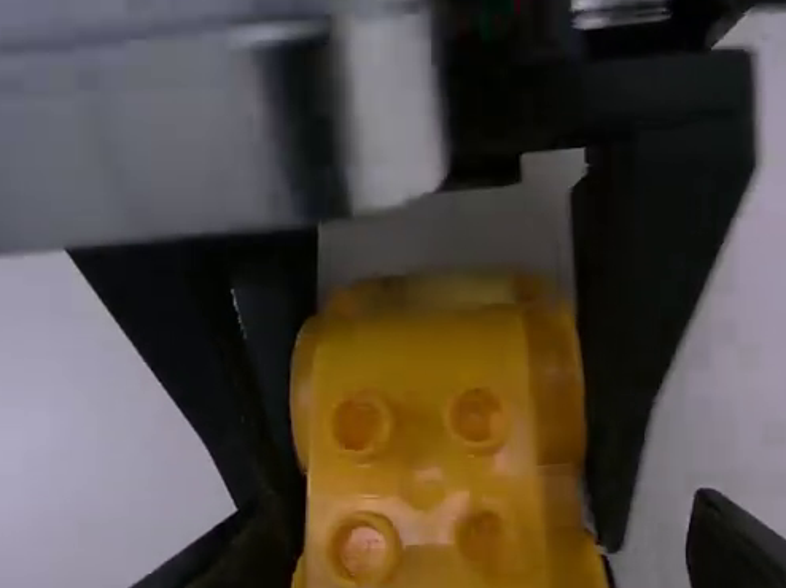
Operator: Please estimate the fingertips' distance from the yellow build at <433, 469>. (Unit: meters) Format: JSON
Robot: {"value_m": 0.014}
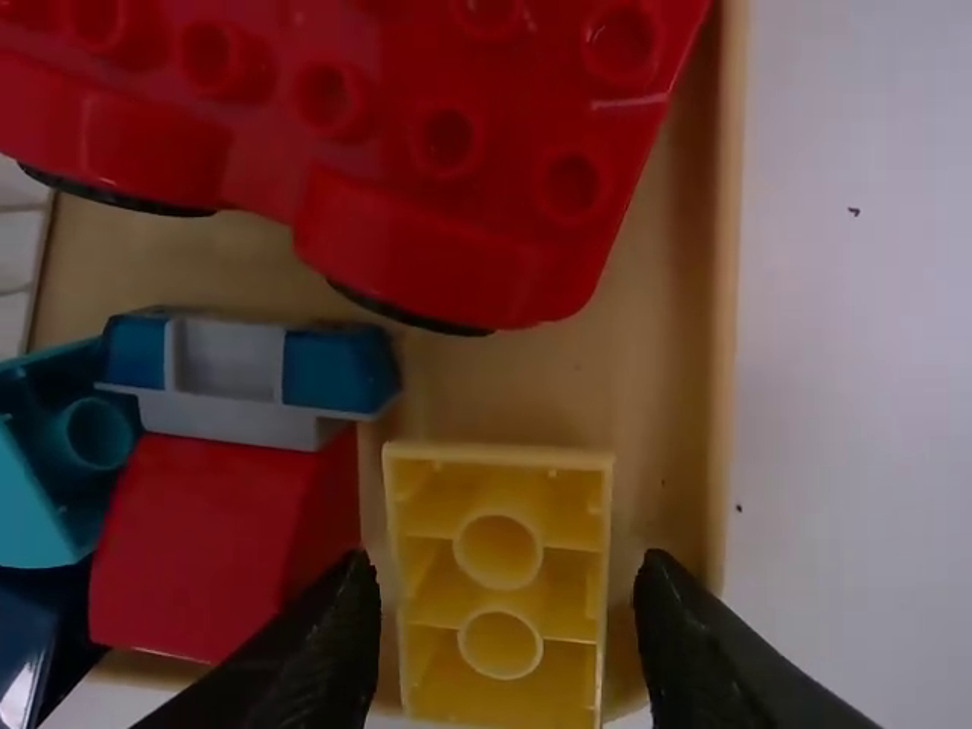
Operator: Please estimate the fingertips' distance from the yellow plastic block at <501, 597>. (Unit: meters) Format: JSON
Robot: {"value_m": 0.006}
